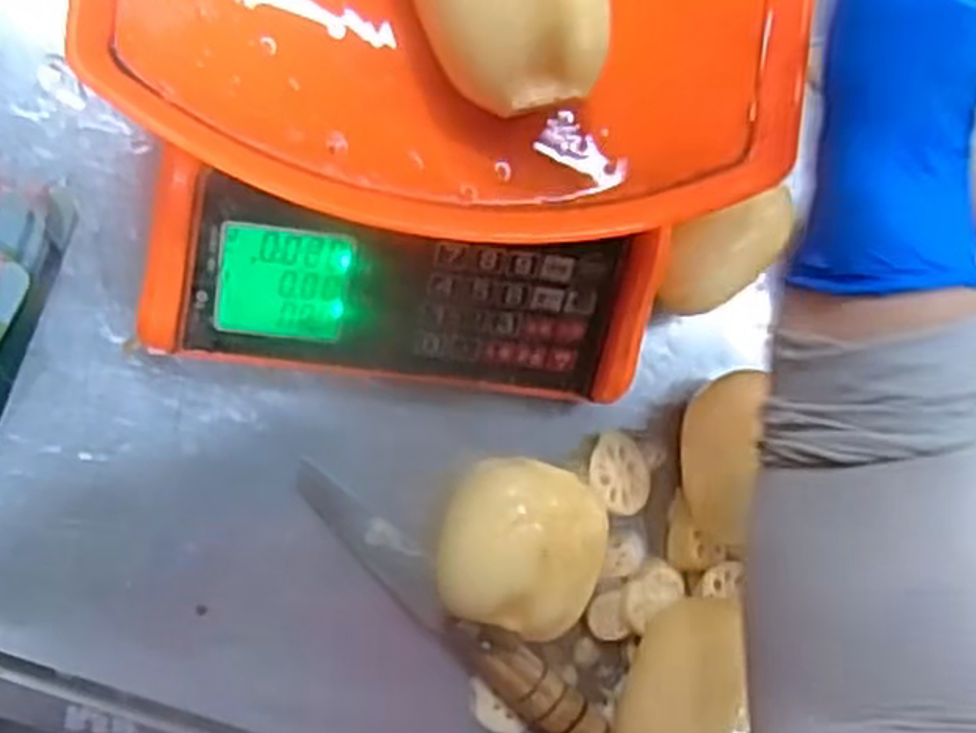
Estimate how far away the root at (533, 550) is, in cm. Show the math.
Opposite edges: (523, 457), (523, 641)
Physical span ≈ 8.9 cm
Span in pixels = 641 - 457 = 184 px
Focal length ≈ 1020 px
Distance from the camera = focal length × physical span / span in pixels = 1020 × 8.9 / 184 = 49.3 cm
